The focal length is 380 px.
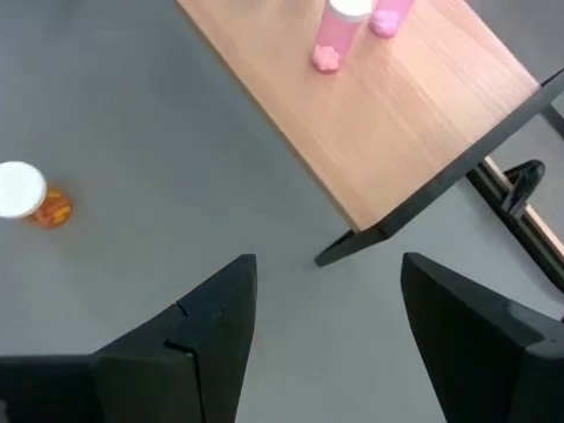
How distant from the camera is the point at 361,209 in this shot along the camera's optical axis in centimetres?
25.3

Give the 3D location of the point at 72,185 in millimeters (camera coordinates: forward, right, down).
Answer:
(385, -204, -26)

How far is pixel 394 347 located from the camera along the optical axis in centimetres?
37.9

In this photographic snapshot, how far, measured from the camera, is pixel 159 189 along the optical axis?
393 millimetres

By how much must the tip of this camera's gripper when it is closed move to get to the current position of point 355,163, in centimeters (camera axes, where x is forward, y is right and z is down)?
(15.2, 3.4, -5.0)

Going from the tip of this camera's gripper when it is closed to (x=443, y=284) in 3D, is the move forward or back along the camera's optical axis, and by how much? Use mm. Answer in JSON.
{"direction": "back", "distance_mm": 24}

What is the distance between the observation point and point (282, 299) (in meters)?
0.380

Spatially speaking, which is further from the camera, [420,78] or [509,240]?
[509,240]

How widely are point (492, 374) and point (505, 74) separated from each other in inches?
11.82

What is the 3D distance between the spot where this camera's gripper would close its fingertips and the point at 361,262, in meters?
0.298

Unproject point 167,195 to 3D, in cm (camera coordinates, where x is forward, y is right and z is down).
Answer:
(39.2, -11.4, -1.6)

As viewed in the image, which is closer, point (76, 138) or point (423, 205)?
point (423, 205)

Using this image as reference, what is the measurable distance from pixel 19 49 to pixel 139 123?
0.148 meters

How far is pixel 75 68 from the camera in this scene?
415 millimetres

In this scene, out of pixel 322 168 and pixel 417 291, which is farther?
pixel 322 168

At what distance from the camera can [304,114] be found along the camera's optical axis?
0.874 ft

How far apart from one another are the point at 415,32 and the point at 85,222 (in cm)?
33.9

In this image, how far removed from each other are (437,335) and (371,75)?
0.233 m

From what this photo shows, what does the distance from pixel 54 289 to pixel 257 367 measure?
199 millimetres

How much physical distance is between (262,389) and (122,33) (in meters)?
0.400

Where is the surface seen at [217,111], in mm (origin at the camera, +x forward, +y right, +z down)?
(421, -69, -109)

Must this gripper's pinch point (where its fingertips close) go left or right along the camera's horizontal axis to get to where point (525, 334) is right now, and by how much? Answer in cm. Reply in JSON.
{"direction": "right", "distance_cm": 2.5}

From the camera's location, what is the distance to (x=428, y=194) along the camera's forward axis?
22.4cm

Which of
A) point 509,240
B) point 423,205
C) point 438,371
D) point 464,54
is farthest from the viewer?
point 509,240

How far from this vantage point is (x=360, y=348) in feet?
1.232

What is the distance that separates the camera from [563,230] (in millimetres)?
1402

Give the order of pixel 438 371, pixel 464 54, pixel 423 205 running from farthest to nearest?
1. pixel 464 54
2. pixel 423 205
3. pixel 438 371
